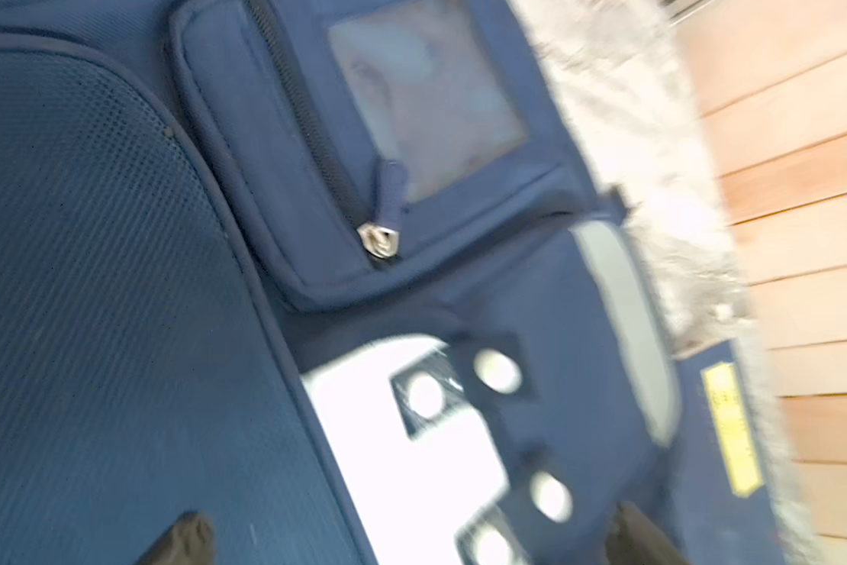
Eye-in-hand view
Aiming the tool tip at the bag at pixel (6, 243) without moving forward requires 0.10 meters to the left and 0.03 meters up.
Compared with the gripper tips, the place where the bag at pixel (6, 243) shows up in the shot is higher.
